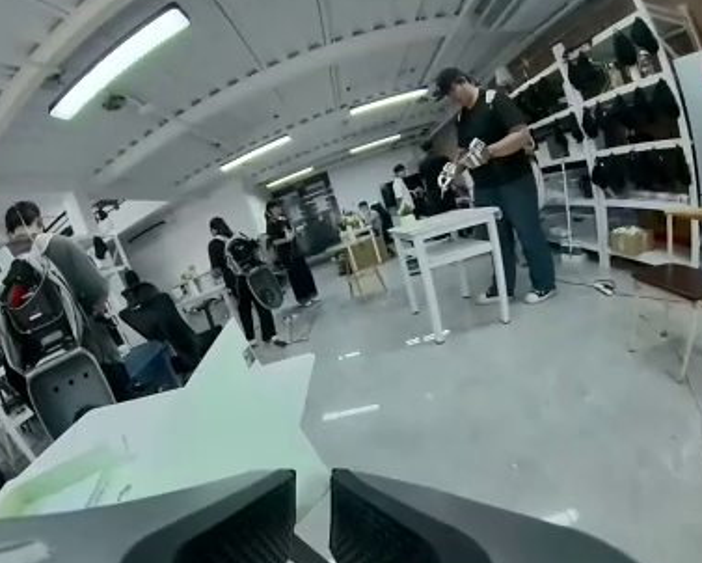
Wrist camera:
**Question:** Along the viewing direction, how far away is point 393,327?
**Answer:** I'd estimate 2.41 m.

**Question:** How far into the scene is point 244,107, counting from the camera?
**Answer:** About 3.34 m.

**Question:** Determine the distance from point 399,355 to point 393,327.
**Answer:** Looks like 0.50 m.

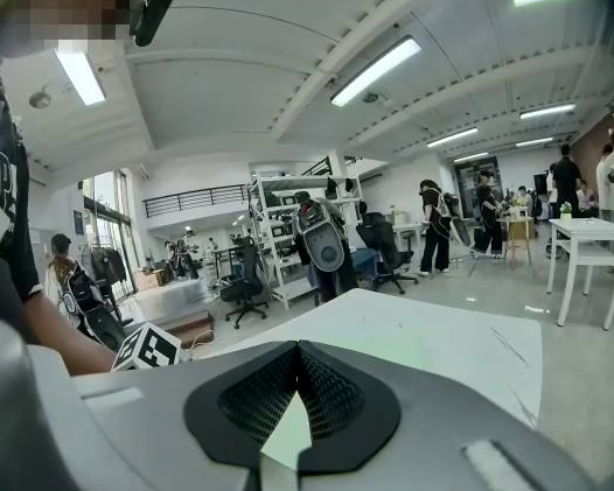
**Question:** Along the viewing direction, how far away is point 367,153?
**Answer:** I'd estimate 4.17 m.

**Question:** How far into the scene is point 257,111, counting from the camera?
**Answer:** About 2.15 m.

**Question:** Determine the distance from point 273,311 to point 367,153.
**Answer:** Looks like 4.27 m.

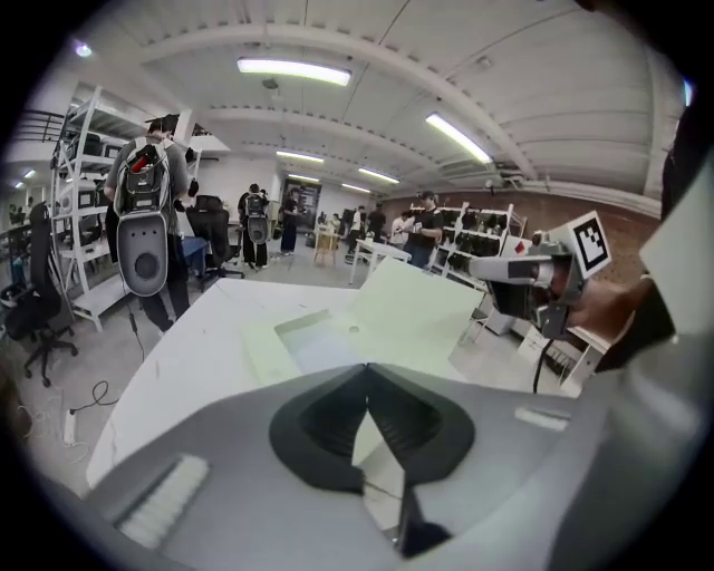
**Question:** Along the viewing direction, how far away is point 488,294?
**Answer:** I'd estimate 2.37 m.

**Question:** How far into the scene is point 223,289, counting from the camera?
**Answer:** About 0.49 m.

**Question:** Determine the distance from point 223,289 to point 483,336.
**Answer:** Looks like 2.91 m.

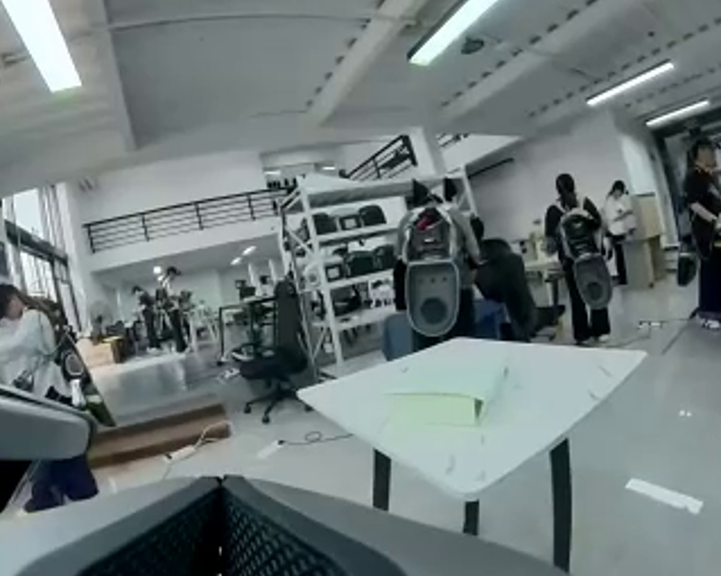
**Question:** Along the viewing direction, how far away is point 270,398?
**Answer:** I'd estimate 2.96 m.

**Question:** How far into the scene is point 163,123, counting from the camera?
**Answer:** About 2.69 m.

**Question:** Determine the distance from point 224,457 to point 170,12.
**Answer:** Looks like 2.92 m.

